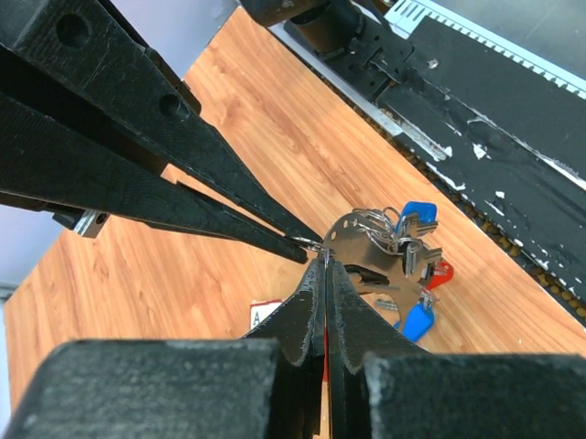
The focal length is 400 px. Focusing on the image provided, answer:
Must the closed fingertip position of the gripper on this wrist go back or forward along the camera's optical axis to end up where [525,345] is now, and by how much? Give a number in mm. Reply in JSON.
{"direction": "forward", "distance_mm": 120}

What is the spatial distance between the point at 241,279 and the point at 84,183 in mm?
346

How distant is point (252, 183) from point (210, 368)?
116 mm

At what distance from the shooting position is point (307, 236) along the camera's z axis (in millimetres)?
164

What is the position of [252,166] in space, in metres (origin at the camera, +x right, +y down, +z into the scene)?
(-0.049, -0.065, 0.495)

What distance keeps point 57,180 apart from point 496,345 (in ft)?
0.96

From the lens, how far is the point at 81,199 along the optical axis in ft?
0.39

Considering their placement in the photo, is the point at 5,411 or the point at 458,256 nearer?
the point at 458,256

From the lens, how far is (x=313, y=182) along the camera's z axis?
1.409 feet

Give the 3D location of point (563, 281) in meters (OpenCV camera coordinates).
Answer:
(0.194, 0.044, 0.264)

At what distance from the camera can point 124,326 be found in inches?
21.96

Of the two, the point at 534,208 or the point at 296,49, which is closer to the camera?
the point at 534,208

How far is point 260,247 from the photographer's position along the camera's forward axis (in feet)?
0.51

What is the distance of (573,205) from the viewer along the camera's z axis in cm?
27.3

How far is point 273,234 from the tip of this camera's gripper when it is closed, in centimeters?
2.6

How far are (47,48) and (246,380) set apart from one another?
9.9 cm

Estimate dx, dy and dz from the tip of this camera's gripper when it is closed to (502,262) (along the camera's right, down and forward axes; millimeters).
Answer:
(150, 15, 144)

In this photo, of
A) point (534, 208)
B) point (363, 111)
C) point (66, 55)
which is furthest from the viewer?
point (363, 111)

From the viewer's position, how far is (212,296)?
0.47m

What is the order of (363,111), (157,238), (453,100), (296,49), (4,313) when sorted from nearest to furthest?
(453,100)
(363,111)
(296,49)
(157,238)
(4,313)

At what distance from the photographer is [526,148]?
0.995 ft

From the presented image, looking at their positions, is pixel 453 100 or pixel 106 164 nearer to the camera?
pixel 106 164

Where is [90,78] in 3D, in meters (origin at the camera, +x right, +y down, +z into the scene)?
(-0.052, -0.036, 0.107)

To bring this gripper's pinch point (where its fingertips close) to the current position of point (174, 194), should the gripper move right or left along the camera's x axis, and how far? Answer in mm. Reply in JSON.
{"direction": "left", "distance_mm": 52}

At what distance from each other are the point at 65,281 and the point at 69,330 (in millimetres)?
92

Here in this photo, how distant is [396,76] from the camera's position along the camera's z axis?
15.54 inches

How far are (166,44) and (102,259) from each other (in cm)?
36.3
